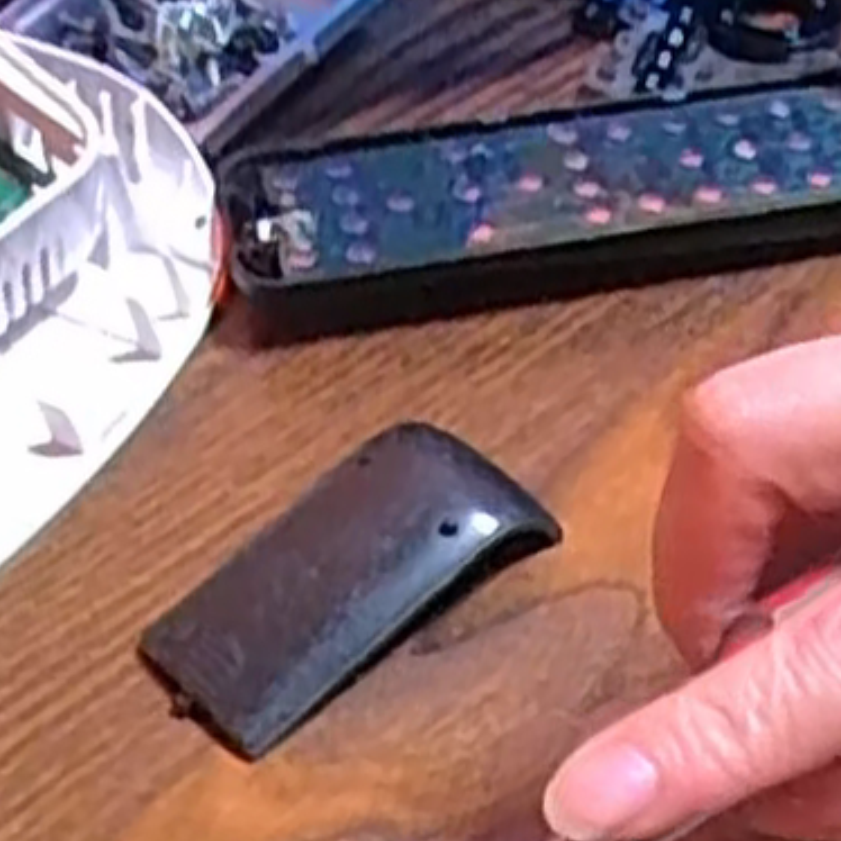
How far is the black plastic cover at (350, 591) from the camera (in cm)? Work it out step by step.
Edge pixels: (173, 701), (497, 465)
Actual size ~ 6.8 cm
Size in the image = sqrt((497 - 173)**2 + (701 - 465)**2) = 401 px
Focal length ~ 1610 px
Distance from the camera = focal length * actual size / size in the image = 1610 * 6.8 / 401 = 27.3 cm
